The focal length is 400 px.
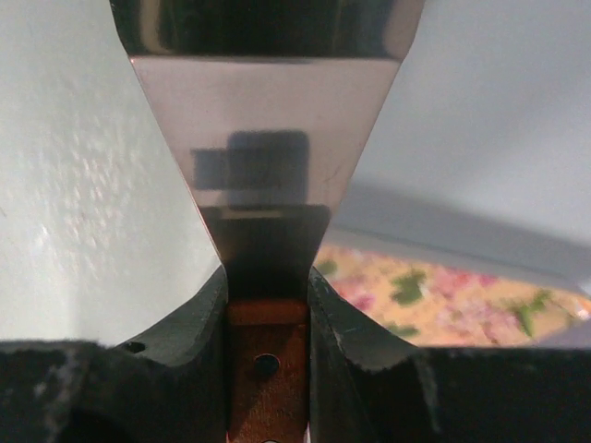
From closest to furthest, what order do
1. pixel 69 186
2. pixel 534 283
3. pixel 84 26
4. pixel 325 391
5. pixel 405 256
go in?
pixel 325 391 < pixel 84 26 < pixel 69 186 < pixel 405 256 < pixel 534 283

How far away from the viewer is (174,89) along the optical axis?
0.241ft

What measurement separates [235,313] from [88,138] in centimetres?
7.9

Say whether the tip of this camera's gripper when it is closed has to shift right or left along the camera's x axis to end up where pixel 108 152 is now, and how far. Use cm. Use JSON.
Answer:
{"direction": "left", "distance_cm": 5.5}

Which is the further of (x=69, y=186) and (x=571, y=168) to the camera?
(x=571, y=168)

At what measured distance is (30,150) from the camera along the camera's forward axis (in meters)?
0.13

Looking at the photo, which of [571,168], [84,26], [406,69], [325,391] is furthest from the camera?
[571,168]

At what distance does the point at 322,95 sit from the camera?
0.08 metres

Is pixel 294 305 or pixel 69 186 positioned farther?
pixel 69 186

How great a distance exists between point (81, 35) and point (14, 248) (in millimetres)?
116

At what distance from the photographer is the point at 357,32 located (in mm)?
69

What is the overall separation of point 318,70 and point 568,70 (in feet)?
0.33

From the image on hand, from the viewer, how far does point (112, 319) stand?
23.6cm

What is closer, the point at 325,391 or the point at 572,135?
the point at 325,391

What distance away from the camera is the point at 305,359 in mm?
109

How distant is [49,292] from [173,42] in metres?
0.19

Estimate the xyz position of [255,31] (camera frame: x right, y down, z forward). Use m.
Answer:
(-0.007, -0.032, 0.067)

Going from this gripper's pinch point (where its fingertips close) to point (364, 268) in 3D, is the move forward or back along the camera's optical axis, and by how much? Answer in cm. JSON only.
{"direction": "forward", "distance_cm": 5.6}

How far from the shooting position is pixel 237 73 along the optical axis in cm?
7.2

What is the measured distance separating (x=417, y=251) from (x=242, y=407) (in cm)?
12.0

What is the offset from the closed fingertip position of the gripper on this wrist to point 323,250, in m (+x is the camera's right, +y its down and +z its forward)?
(0.024, -0.004, 0.040)

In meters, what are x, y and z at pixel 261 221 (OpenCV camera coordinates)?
(-0.008, 0.000, 0.096)

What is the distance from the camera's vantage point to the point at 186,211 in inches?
6.42

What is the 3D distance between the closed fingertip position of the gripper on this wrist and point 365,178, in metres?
0.05

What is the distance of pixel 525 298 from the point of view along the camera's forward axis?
24.8cm

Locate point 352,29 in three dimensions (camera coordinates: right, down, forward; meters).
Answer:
(0.010, -0.033, 0.068)

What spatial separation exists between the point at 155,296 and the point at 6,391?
0.645 feet
